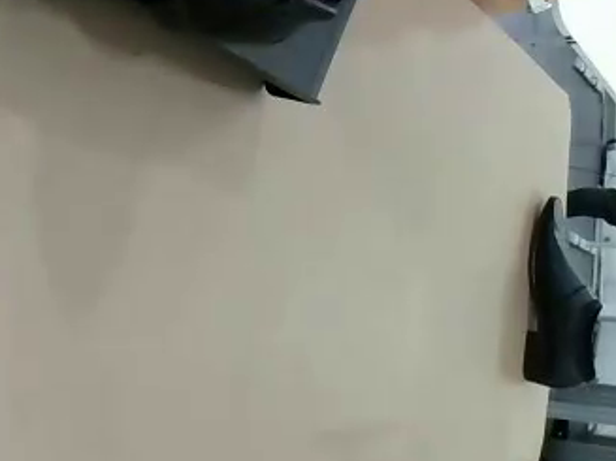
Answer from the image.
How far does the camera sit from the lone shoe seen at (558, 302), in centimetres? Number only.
89.7
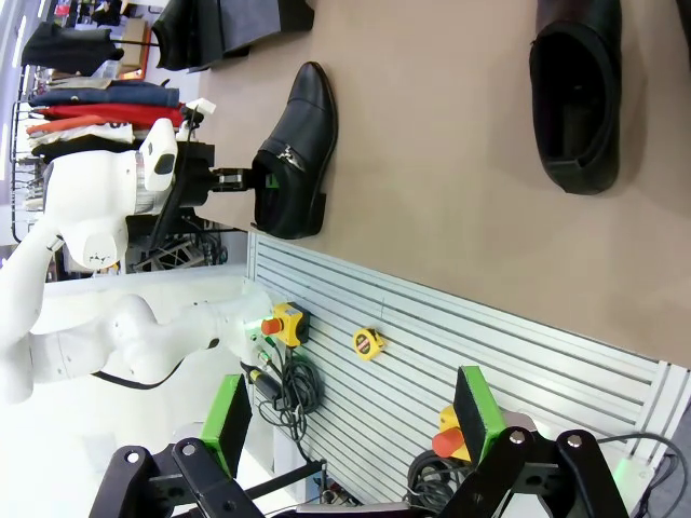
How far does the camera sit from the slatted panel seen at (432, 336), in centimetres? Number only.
64.1
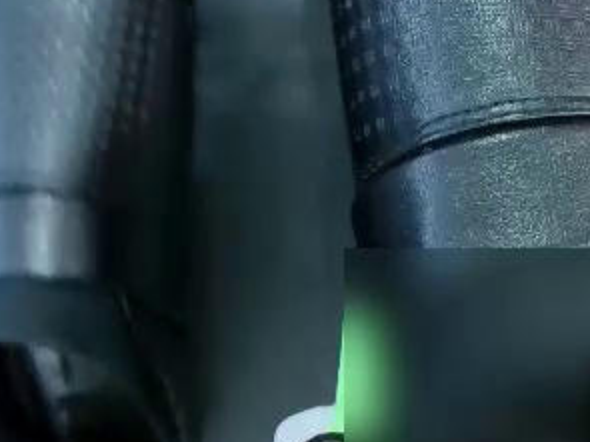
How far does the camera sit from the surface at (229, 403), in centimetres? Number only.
28.4
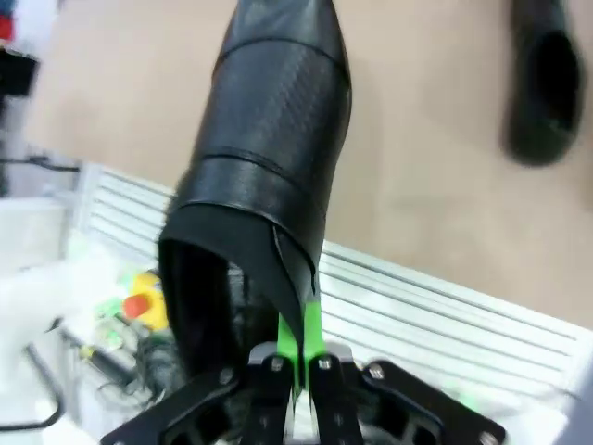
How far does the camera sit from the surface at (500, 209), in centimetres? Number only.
31.1
